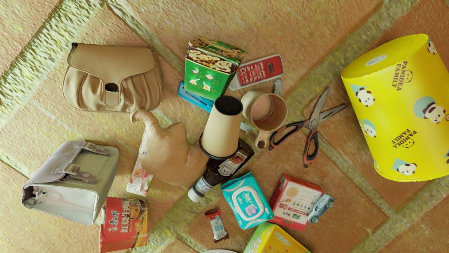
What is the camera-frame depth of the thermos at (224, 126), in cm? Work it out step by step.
Opposite edges: (225, 95), (217, 157)
True span across the view ≈ 13.6 cm
Apparent span = √((225 - 217)² + (157 - 95)²) = 63 px
Focal length ≈ 320 px
Distance = focal length · true span / apparent span = 320 · 13.6 / 63 = 69.1 cm
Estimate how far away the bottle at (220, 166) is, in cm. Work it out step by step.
Opposite edges: (188, 196), (244, 141)
True span across the view ≈ 19.6 cm
Apparent span = √((244 - 188)² + (196 - 141)²) = 78 px
Distance = focal length · true span / apparent span = 320 · 19.6 / 78 = 80.4 cm
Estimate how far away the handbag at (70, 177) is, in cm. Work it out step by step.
Opposite edges: (23, 185), (101, 207)
True span across the view ≈ 17.5 cm
Apparent span = √((101 - 23)² + (207 - 185)²) = 81 px
Distance = focal length · true span / apparent span = 320 · 17.5 / 81 = 69.1 cm
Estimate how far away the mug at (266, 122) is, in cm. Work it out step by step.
Opposite edges: (262, 90), (262, 149)
True span across the view ≈ 13.5 cm
Apparent span = 149 - 90 = 59 px
Distance = focal length · true span / apparent span = 320 · 13.5 / 59 = 73.2 cm
